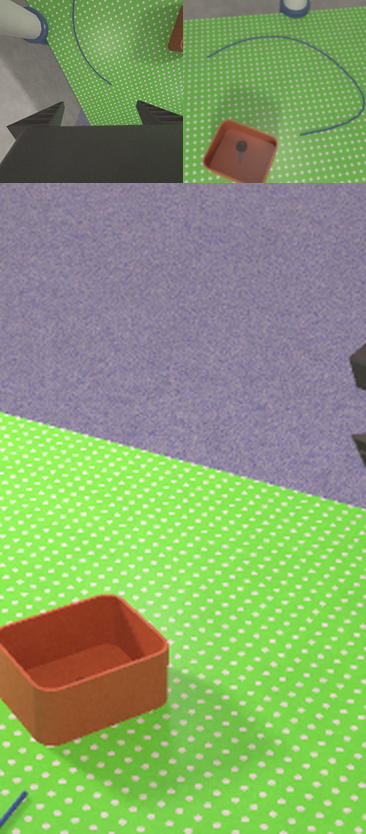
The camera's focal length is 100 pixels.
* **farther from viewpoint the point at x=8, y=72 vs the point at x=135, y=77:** the point at x=8, y=72
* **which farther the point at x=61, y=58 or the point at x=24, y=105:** the point at x=24, y=105
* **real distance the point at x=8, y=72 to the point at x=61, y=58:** 12.7 inches
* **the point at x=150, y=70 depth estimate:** 12.5 inches
